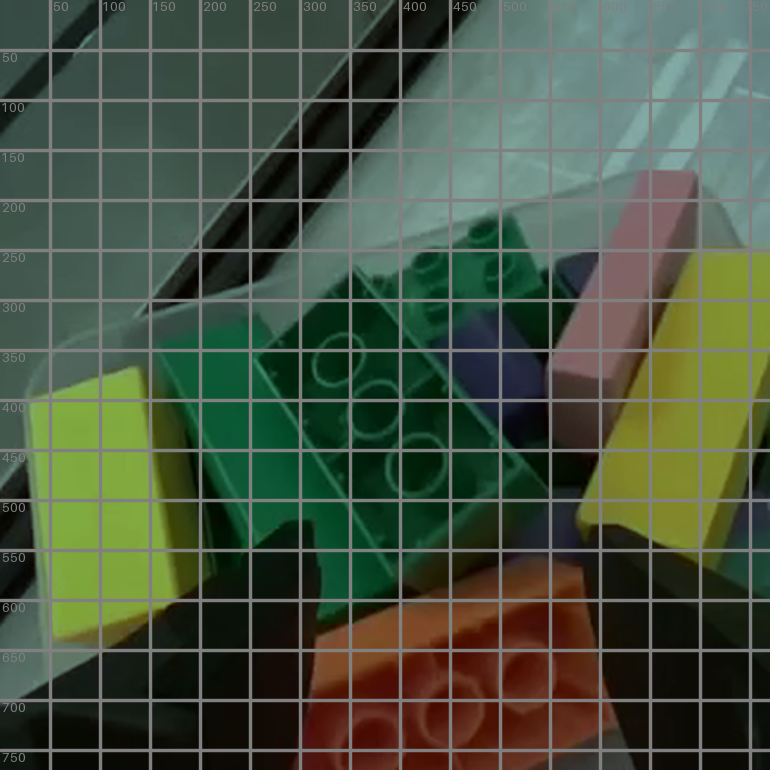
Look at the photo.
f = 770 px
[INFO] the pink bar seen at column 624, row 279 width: 1.7 cm
